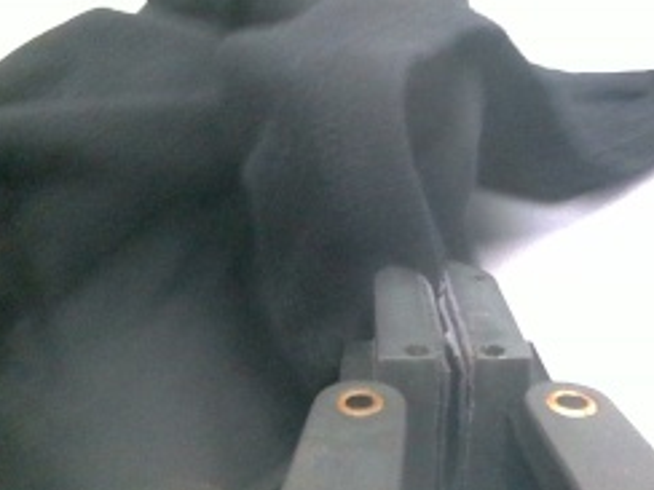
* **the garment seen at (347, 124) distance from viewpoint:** 4.5 inches
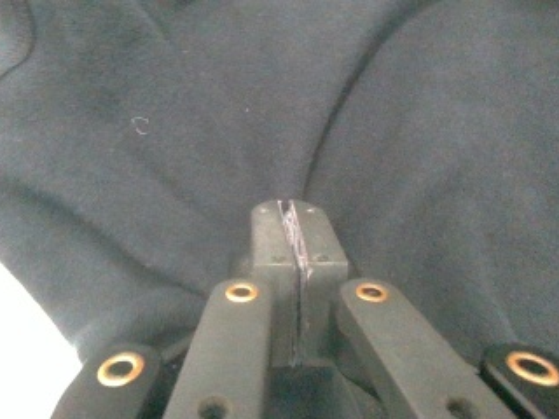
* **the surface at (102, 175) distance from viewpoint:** 5.1 inches
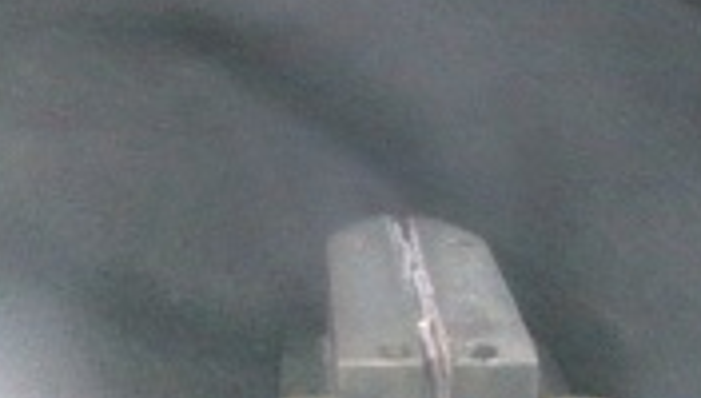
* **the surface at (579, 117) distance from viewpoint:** 5.3 inches
